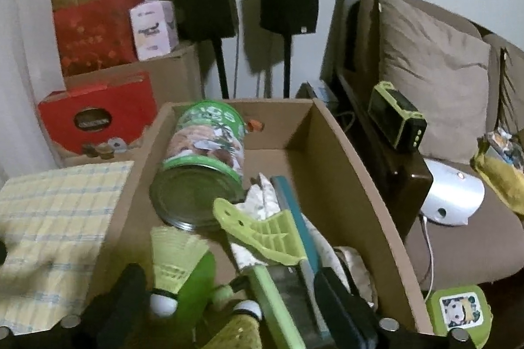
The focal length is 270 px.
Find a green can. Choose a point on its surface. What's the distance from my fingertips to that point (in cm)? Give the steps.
Where the fingertips would meet: at (231, 270), depth ≈ 12.9 cm
Green can: at (201, 170), depth ≈ 25.5 cm
Ahead = object depth − fingertip depth = 25.5 − 12.9 = 12.6 cm
Right of the fingertips ≈ -2.7 cm
Down from the fingertips ≈ -6.0 cm
Total distance = √(ahead² + right² + down²) = √(12.6² + (-2.7)² + (-6.0)²) = 14.2 cm
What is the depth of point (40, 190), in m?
0.398
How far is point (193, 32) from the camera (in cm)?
67.4
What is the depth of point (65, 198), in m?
0.377
